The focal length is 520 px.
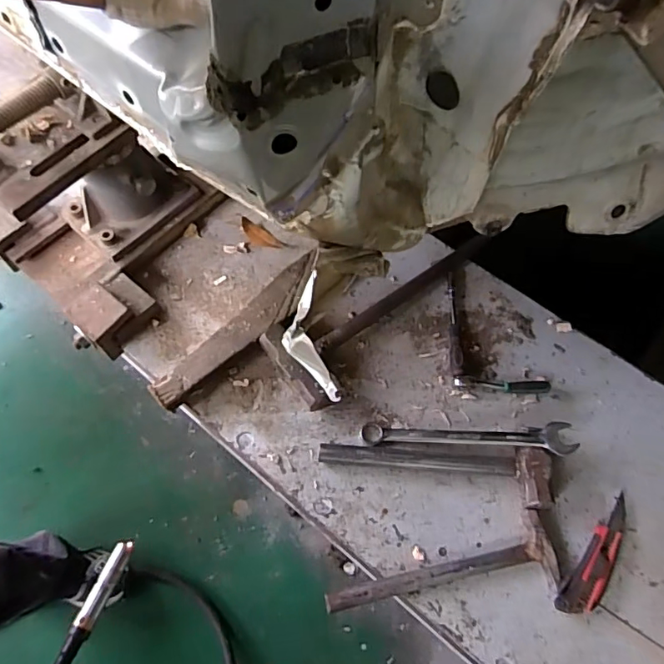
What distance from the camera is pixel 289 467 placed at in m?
0.734

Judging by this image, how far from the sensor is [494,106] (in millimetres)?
352

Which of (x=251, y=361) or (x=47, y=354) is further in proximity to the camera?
(x=47, y=354)

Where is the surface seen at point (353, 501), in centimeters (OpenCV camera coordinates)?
(3.0, 23.6, 72.0)

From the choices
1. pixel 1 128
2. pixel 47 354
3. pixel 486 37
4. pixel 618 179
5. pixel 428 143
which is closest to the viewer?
pixel 486 37

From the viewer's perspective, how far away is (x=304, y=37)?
0.319m

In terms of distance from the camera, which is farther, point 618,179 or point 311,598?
point 311,598

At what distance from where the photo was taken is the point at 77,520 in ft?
3.860

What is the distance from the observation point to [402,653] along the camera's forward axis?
1088 mm

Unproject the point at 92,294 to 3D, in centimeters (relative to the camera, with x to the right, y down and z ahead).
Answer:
(-36.2, -5.6, 78.3)

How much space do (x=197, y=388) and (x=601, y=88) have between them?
621 millimetres

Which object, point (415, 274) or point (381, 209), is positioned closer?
point (381, 209)

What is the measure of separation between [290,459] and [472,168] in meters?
0.489

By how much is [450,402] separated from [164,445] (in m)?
0.784

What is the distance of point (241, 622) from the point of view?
110.6cm

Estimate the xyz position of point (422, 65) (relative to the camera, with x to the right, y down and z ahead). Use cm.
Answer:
(6.5, -19.2, 37.4)

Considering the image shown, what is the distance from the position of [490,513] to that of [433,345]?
0.259 m

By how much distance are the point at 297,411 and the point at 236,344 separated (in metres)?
0.135

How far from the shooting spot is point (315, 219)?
0.449 metres

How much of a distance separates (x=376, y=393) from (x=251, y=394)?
0.189 meters

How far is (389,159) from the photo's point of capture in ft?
1.448

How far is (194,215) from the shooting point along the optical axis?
35.73 inches

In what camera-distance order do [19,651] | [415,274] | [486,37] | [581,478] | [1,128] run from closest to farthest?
[486,37], [1,128], [581,478], [415,274], [19,651]
